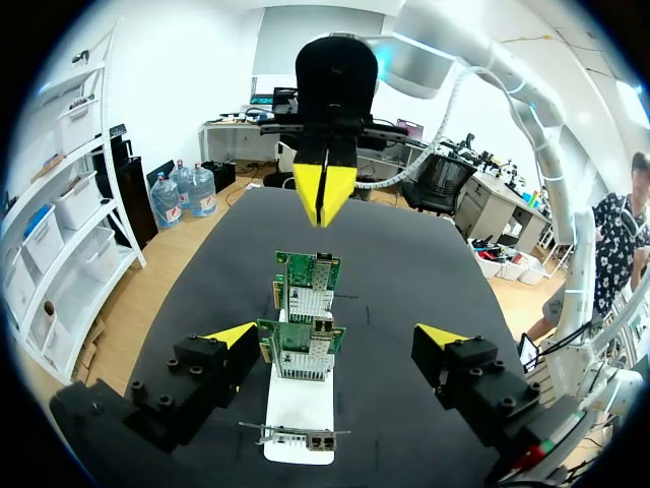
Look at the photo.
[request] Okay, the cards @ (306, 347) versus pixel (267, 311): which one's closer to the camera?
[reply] cards @ (306, 347)
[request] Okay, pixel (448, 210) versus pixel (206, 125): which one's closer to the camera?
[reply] pixel (448, 210)
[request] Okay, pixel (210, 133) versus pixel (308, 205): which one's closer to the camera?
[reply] pixel (308, 205)
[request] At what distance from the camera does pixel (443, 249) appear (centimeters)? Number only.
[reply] 51.9
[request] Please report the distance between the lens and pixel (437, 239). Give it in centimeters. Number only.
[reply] 55.1
